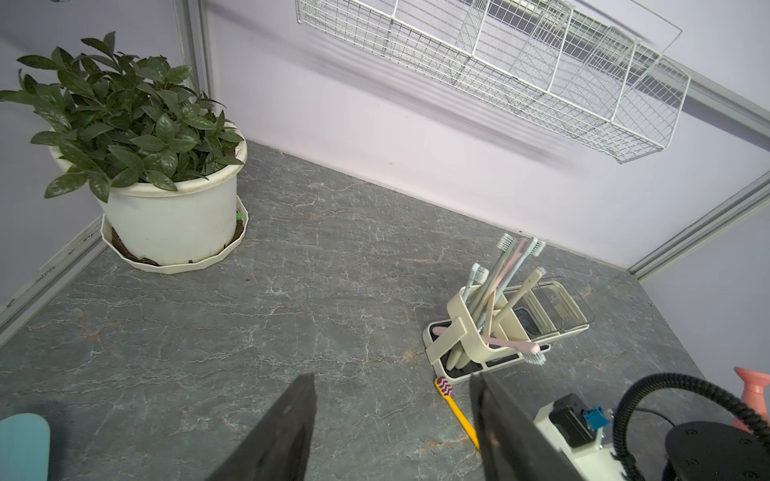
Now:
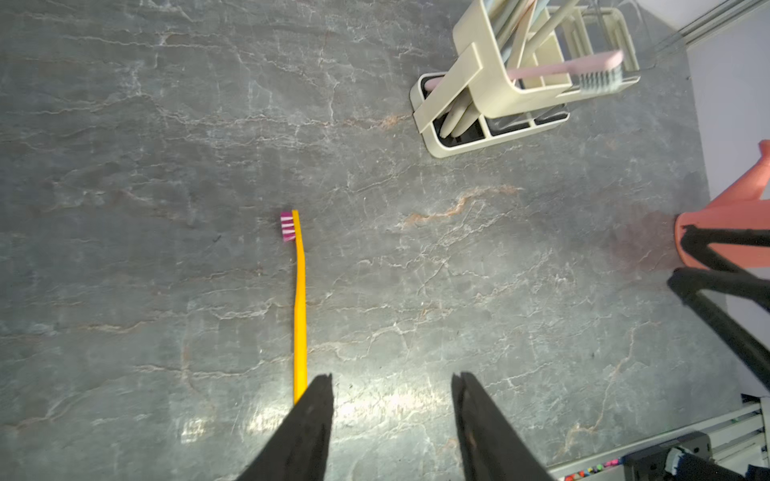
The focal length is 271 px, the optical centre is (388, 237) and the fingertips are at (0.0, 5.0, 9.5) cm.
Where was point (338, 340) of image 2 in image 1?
out of view
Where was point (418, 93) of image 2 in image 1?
[428, 336]
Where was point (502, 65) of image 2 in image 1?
[478, 334]
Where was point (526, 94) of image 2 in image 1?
[498, 351]
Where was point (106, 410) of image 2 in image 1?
out of view
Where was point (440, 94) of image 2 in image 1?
[443, 342]
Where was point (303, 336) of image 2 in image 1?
out of view
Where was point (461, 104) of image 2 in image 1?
[458, 348]
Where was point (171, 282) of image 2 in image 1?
out of view
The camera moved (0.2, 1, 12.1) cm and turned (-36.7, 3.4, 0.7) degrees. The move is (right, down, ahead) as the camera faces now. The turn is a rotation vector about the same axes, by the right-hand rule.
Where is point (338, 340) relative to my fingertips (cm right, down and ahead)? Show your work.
In image 1: out of view, so can't triangulate
Depth by eye ≈ 23.2 cm
Right of the camera ≈ -4.3 cm
Down from the camera ≈ 8.3 cm
From the fingertips = (right, down, depth) − fingertips = (-4.3, 8.3, 23.2) − (0.0, 5.0, 9.5) = (-4.3, 3.3, 13.7) cm
Between the fingers? no
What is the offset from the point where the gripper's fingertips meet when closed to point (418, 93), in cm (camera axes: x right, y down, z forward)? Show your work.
In image 1: (428, 336)
Lens distortion: small, but non-square pixels can throw off triangulation
Depth by eye ≈ 27.8 cm
Right of the camera ≈ 3.1 cm
Down from the camera ≈ -13.8 cm
From the fingertips = (right, down, depth) − fingertips = (3.1, -13.8, 27.8) − (0.0, 5.0, 9.5) = (3.1, -18.8, 18.3) cm
Between the fingers? no
